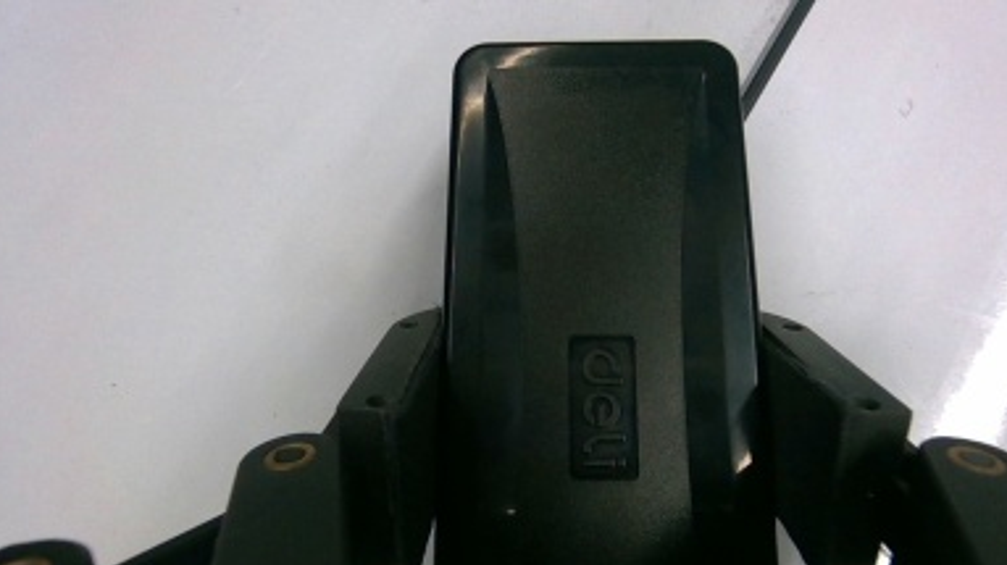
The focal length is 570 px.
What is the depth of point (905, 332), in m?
0.111
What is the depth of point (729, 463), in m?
0.077
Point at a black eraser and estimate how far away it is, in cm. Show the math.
Location: (598, 329)
Edge pixels: (445, 336), (755, 336)
Span in pixels = 755 - 445 = 310 px
Physical span ≈ 4.4 cm
Depth = focal length * physical span / span in pixels = 570 * 4.4 / 310 = 8.1 cm
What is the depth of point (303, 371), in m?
0.136
